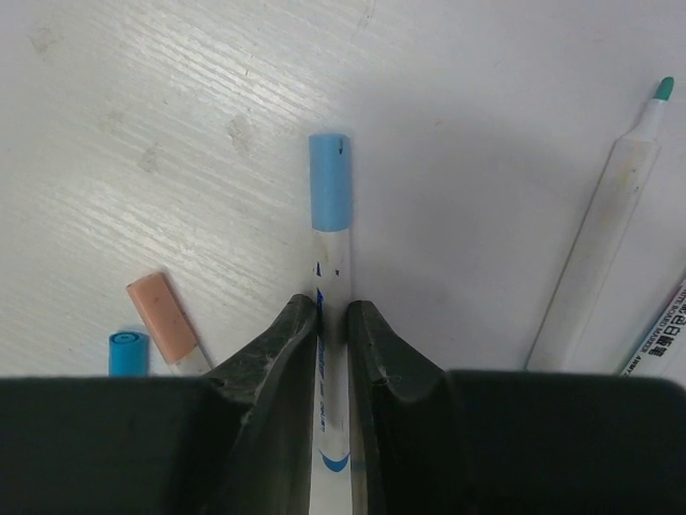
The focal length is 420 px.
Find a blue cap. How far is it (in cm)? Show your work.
Location: (329, 149)
Edges: (329, 134), (332, 230)
Span in the image = √((332 - 329)² + (230 - 134)²) = 96 px
Real span ≈ 3.1 cm
Distance = focal length × real span / span in the image = 420 × 3.1 / 96 = 13.6 cm
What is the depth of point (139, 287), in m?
0.146
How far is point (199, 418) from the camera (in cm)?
3.3
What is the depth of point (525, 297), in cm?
15.1
